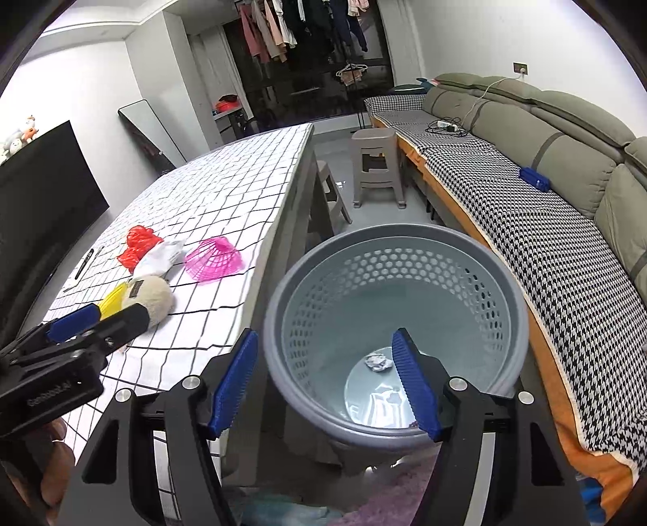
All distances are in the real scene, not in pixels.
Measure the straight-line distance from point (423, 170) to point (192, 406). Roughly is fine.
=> 138 cm.
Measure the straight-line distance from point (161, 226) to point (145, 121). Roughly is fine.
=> 231 cm.
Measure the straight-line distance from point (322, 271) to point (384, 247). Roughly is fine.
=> 9 cm.
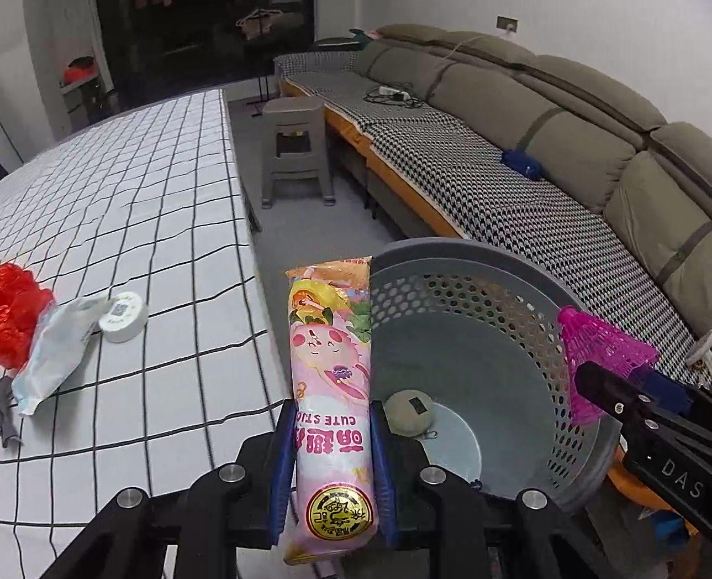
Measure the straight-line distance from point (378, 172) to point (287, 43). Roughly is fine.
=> 280 cm.
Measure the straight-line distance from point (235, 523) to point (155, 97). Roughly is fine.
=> 395 cm.
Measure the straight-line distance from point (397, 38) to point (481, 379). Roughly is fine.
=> 263 cm.
